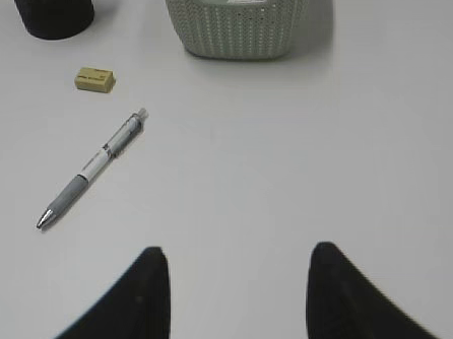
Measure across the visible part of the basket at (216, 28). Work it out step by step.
Real size ≈ 13.4 cm
Edges: (168, 7), (306, 7)
Size in pixels = 306 - 168 = 138 px
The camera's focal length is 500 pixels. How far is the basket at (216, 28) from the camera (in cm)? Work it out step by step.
Distance from the camera = focal length × real size / size in pixels = 500 × 13.4 / 138 = 48.6 cm
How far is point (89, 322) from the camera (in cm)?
8.5
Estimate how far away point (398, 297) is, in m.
0.36
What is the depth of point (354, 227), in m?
0.40
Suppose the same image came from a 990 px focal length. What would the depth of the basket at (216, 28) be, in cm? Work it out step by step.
Distance from the camera = focal length × real size / size in pixels = 990 × 13.4 / 138 = 96.1 cm
